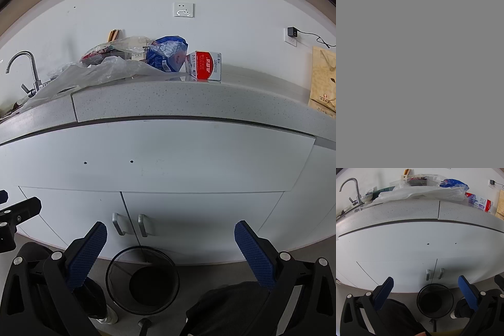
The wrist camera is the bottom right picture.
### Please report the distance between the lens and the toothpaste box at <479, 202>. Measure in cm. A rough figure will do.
About 19 centimetres from the camera.

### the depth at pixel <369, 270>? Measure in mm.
I'd estimate 367 millimetres.

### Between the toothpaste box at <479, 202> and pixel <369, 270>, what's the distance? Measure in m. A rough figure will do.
Close to 0.60 metres.

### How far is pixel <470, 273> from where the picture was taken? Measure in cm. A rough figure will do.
Roughly 48 centimetres from the viewpoint.

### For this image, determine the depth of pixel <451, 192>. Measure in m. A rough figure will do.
I'd say 0.15 metres.

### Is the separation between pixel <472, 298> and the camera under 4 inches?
Yes

